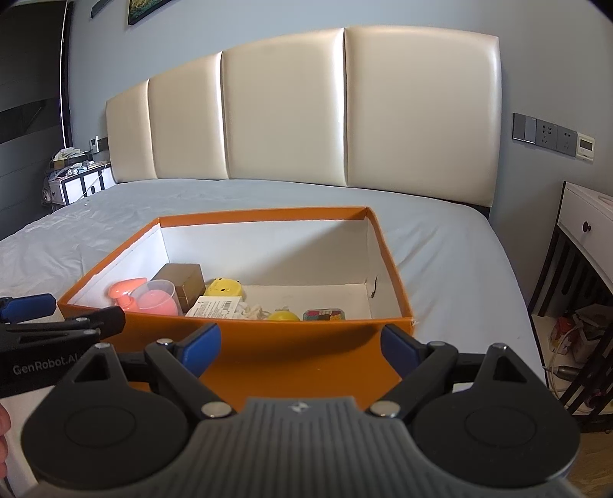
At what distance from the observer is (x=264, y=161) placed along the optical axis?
0.94 meters

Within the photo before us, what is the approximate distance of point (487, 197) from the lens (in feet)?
2.23

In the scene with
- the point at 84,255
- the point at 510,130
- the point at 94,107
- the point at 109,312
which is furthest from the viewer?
the point at 94,107

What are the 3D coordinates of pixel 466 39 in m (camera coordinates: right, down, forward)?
(0.436, -0.583, 0.496)

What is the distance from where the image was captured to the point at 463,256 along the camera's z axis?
423 millimetres

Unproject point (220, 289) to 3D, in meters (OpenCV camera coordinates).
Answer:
(-0.095, 0.036, 0.325)

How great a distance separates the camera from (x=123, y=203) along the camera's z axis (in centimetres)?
90.3

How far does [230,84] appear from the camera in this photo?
2.812 ft

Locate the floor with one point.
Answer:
(590, 471)

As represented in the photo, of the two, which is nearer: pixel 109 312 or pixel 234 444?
pixel 234 444

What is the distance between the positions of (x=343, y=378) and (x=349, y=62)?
2.706 ft

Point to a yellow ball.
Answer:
[284,316]

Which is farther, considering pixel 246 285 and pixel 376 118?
pixel 376 118

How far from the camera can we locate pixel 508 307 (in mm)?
297

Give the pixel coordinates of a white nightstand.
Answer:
(586, 245)

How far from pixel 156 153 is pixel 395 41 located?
108.2 centimetres

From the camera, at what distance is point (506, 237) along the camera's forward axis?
0.76 meters

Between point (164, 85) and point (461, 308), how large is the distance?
1297 millimetres

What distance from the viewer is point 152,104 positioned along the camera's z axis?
103.5 cm

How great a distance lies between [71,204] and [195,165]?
28.51 inches

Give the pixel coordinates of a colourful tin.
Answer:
(324,315)
